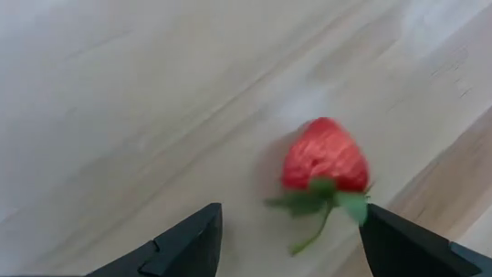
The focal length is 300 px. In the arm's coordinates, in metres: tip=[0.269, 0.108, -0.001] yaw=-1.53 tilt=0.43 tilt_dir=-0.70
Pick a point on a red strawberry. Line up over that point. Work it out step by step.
Red strawberry: at (324, 165)
Going straight down, the gripper lands at: (283, 211)
Offset right in the picture ≈ 0.014 m
Offset up in the picture ≈ 0.019 m
Picture right, in the arm's axes = (cos(yaw), sin(yaw)) = (cos(-1.53), sin(-1.53)) = (0.041, -0.999)
Picture up, in the arm's axes = (-sin(yaw), cos(yaw)) = (0.999, 0.041)
Move = offset right · picture right + offset up · picture up = 0.014 · (0.041, -0.999) + 0.019 · (0.999, 0.041) = (0.020, -0.013) m
Goal = tip + move = (0.269, 0.108) + (0.020, -0.013) = (0.289, 0.095) m
Length of the move = √(0.020² + (-0.013)²) = 0.024 m
Lined up to begin with (within 0.02 m)? 0.024 ≥ 0.02, so no
